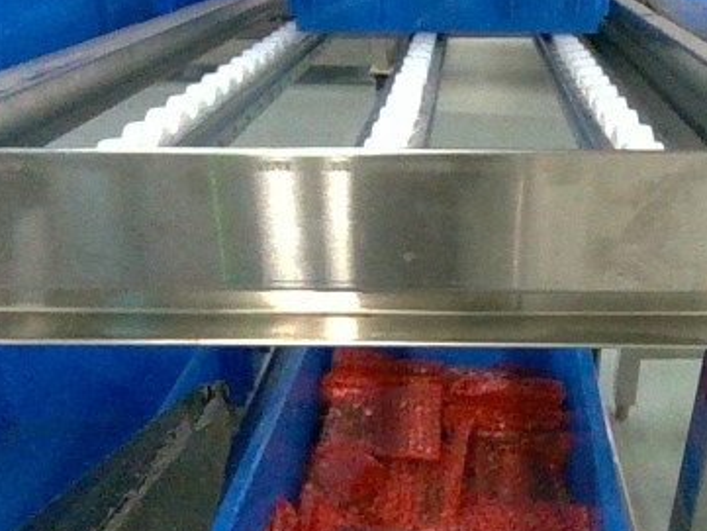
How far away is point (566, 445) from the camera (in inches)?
35.50

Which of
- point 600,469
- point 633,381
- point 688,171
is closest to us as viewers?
point 688,171

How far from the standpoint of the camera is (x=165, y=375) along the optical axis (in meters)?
1.069

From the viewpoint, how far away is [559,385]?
3.039 ft

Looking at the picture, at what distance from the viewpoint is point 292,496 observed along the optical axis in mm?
865

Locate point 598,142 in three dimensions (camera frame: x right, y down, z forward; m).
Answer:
(0.155, -0.079, 0.483)

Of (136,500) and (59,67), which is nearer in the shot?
(136,500)

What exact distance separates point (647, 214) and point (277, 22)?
2.266ft

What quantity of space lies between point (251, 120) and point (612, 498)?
448mm

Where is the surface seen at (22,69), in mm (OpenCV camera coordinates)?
(-210, -127, 536)

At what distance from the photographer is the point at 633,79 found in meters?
0.649

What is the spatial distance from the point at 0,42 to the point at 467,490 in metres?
0.593

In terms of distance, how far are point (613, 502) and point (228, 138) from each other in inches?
17.59

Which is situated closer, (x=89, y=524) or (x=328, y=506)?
(x=89, y=524)

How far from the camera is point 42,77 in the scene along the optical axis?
52.1 centimetres

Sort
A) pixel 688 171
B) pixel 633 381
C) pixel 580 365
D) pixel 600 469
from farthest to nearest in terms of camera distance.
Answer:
1. pixel 633 381
2. pixel 580 365
3. pixel 600 469
4. pixel 688 171

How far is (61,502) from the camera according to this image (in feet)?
0.265

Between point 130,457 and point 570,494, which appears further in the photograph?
point 570,494

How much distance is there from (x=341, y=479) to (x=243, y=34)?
0.489m

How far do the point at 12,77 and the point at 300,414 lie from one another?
50.6cm

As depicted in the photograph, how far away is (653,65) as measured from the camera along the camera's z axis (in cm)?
63.4

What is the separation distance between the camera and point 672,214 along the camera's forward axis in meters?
0.328

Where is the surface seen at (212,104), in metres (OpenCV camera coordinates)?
(-0.099, -0.115, 0.578)
